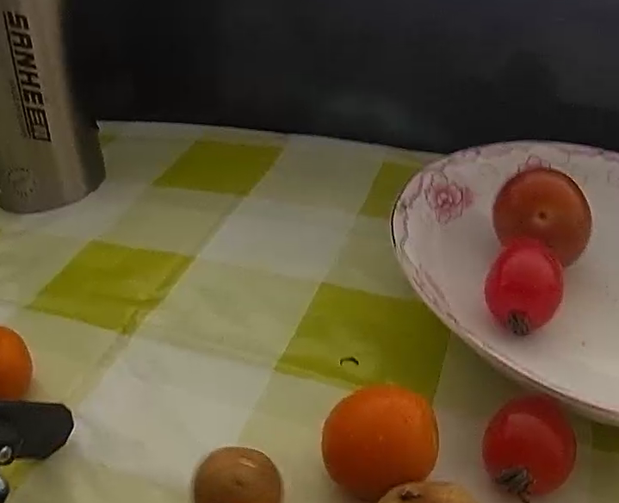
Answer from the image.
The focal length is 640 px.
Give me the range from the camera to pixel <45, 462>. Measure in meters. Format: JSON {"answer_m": 0.179}
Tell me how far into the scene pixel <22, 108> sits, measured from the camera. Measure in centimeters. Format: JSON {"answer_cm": 28.6}
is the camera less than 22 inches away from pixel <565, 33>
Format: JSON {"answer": true}
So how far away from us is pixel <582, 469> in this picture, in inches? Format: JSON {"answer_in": 7.1}
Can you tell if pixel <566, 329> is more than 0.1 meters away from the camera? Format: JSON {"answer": true}
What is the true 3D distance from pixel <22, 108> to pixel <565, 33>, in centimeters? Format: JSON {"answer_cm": 27.0}
